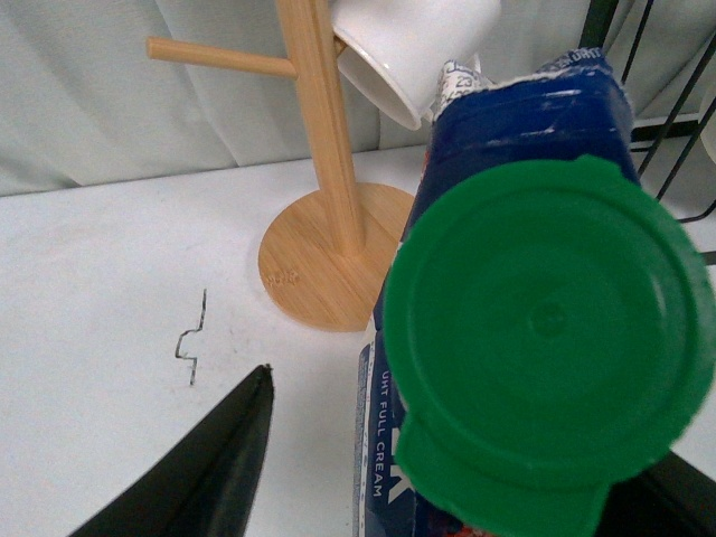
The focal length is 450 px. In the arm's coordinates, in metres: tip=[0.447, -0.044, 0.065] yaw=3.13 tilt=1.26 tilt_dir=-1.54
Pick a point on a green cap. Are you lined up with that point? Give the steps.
Green cap: at (550, 321)
Spot straight below the gripper: (398, 414)
Offset right in the image ≈ 0.018 m
Offset up in the image ≈ -0.020 m, ignoring height (the point only appears above the landing spot because of the viewpoint)
Image right, in the arm's axes = (cos(yaw), sin(yaw)) = (cos(3.13), sin(3.13)) = (-1.000, 0.012)
Image up, in the arm's axes = (-sin(yaw), cos(yaw)) = (-0.012, -1.000)
Move = offset right · image right + offset up · image up = 0.018 · (-1.000, 0.012) + (-0.020) · (-0.012, -1.000) = (-0.018, 0.020) m
New position = tip + move = (0.447, -0.044) + (-0.018, 0.020) = (0.429, -0.024) m
Distance to move = √((-0.018)² + 0.020²) = 0.027 m
Lined up (within 0.02 m)? 0.027 ≥ 0.02, so no
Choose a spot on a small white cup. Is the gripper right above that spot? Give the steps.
Small white cup: at (401, 41)
Spot straight below the gripper: (398, 414)
Offset right in the image ≈ 0.009 m
Offset up in the image ≈ 0.147 m
Image right, in the arm's axes = (cos(yaw), sin(yaw)) = (cos(3.13), sin(3.13)) = (-1.000, 0.012)
Image up, in the arm's axes = (-sin(yaw), cos(yaw)) = (-0.012, -1.000)
Move = offset right · image right + offset up · image up = 0.009 · (-1.000, 0.012) + 0.147 · (-0.012, -1.000) = (-0.011, -0.147) m
New position = tip + move = (0.447, -0.044) + (-0.011, -0.147) = (0.436, -0.191) m
Distance to move = √((-0.011)² + (-0.147)²) = 0.147 m
Lined up (within 0.02 m)? 0.147 ≥ 0.02, so no
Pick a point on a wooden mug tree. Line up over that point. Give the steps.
Wooden mug tree: at (327, 251)
Spot straight below the gripper: (398, 414)
Offset right in the image ≈ -0.042 m
Offset up in the image ≈ 0.161 m
Image right, in the arm's axes = (cos(yaw), sin(yaw)) = (cos(3.13), sin(3.13)) = (-1.000, 0.012)
Image up, in the arm's axes = (-sin(yaw), cos(yaw)) = (-0.012, -1.000)
Move = offset right · image right + offset up · image up = -0.042 · (-1.000, 0.012) + 0.161 · (-0.012, -1.000) = (0.040, -0.162) m
New position = tip + move = (0.447, -0.044) + (0.040, -0.162) = (0.487, -0.206) m
Distance to move = √(0.040² + (-0.162)²) = 0.167 m
Lined up already (within 0.02 m)? 0.167 ≥ 0.02, so no
